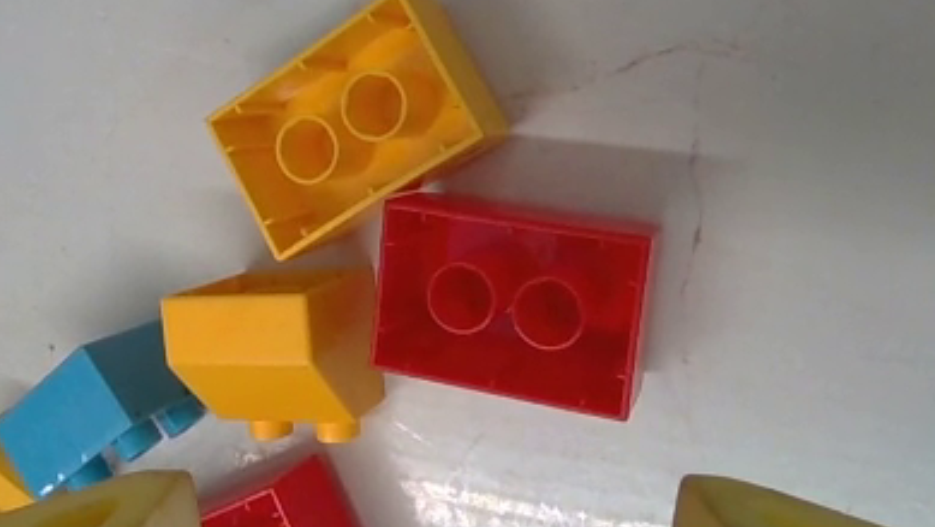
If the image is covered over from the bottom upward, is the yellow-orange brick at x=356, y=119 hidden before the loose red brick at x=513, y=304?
no
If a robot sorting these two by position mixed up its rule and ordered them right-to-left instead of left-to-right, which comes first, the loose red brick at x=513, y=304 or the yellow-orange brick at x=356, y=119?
the loose red brick
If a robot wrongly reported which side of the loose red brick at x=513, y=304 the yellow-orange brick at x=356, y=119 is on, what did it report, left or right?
right
